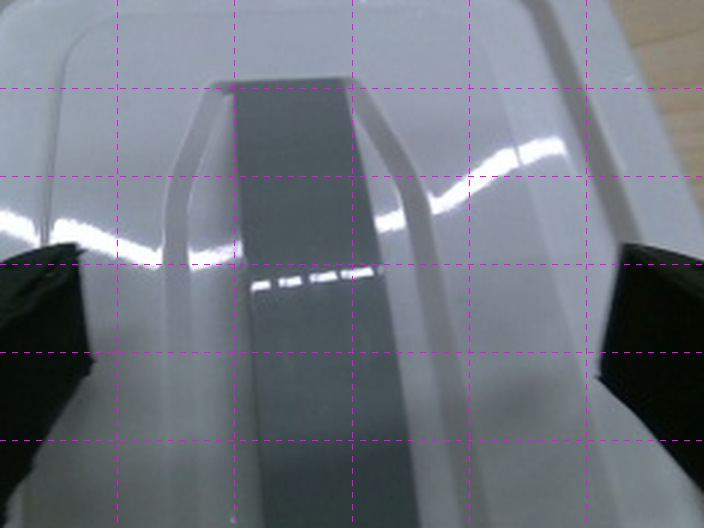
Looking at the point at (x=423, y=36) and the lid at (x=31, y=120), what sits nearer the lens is the lid at (x=31, y=120).
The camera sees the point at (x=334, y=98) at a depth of 13.1 centimetres.
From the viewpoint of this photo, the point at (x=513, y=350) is 12.7 centimetres away.
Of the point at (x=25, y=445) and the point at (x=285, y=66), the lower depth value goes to the point at (x=25, y=445).
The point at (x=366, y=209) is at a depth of 11.8 centimetres.
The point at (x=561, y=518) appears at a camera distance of 11.8 centimetres.
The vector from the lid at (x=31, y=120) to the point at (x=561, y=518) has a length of 13.7 centimetres.
